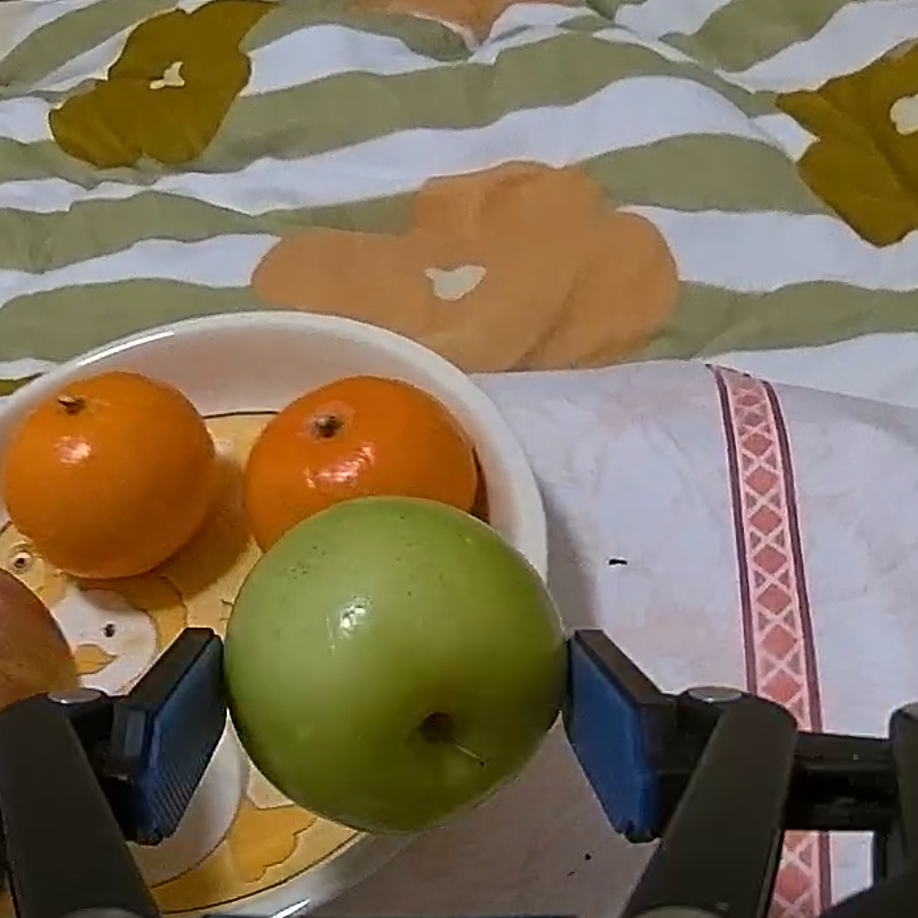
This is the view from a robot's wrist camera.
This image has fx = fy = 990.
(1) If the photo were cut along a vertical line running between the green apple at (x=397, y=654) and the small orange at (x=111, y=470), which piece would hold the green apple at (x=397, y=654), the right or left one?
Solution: right
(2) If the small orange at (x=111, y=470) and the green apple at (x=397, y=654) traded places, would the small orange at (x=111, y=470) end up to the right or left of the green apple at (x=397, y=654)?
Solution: right
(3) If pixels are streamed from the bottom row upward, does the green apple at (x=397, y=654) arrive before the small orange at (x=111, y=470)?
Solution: yes
